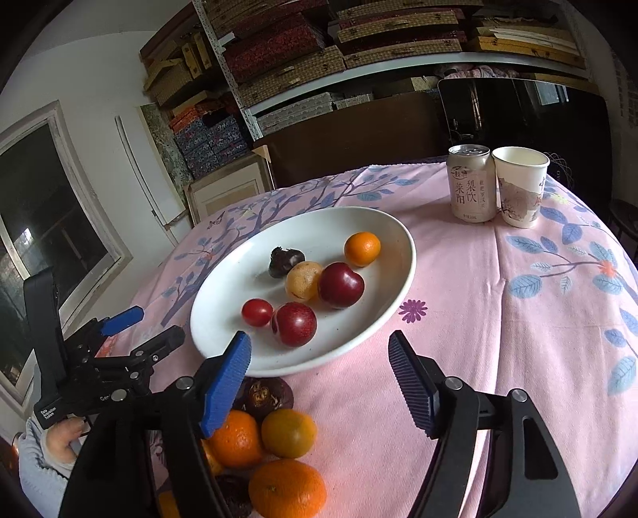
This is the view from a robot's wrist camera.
Let me know whether the spot at pixel 201,153 is farther from the camera than 20 inches. Format: JSON

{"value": true}

Would you say the spot at pixel 487,212 or the spot at pixel 191,274 is farther from the camera? Format: JSON

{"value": "spot at pixel 191,274"}

From where this photo was taken, how far away is the spot at pixel 205,371? Answer in inches. Format: JSON

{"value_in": 3.2}

